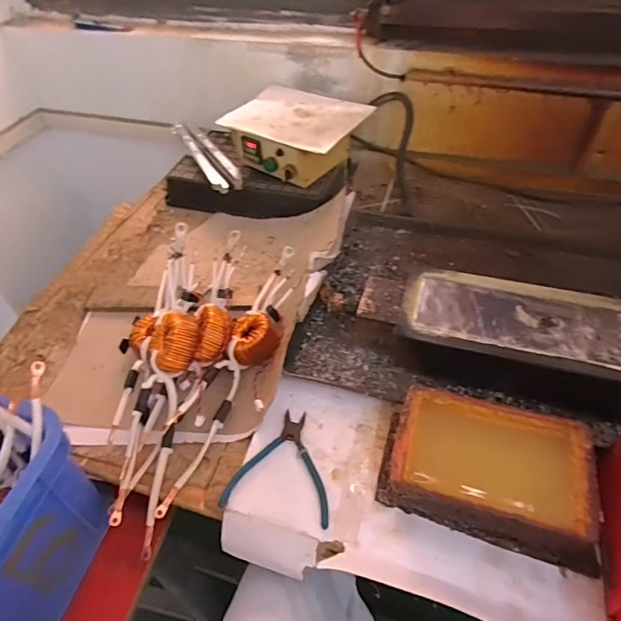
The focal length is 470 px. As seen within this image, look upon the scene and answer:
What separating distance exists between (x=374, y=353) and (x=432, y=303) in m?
0.113

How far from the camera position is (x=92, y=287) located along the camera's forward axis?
0.824 metres

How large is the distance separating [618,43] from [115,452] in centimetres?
101.7

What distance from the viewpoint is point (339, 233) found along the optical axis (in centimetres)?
75.2

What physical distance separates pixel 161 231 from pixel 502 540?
0.772 meters

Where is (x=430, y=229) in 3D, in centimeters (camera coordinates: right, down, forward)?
(22.1, -14.9, 86.8)

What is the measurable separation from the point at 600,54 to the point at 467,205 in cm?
32.3

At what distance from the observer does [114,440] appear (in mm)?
592

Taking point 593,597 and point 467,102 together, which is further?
point 467,102

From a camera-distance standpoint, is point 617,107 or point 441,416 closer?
point 441,416

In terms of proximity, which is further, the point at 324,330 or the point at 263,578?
the point at 324,330

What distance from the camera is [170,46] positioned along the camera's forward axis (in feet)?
3.823

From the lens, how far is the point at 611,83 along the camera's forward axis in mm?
827

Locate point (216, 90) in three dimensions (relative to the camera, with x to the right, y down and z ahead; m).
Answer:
(-0.236, -0.553, 1.178)

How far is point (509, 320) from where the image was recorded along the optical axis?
0.610 m

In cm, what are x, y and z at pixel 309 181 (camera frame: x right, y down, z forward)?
(-0.2, -24.6, 89.3)

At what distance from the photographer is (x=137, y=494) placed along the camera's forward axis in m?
0.599

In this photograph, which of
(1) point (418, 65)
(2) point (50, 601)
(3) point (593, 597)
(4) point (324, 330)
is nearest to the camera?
(3) point (593, 597)

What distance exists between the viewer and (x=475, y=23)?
831 mm

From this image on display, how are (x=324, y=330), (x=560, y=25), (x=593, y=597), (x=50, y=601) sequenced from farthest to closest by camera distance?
(x=560, y=25) > (x=324, y=330) > (x=50, y=601) > (x=593, y=597)

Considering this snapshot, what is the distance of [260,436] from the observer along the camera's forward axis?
1.957ft

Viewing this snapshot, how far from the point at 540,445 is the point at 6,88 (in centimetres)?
137.9

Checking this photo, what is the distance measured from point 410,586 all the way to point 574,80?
0.869 meters
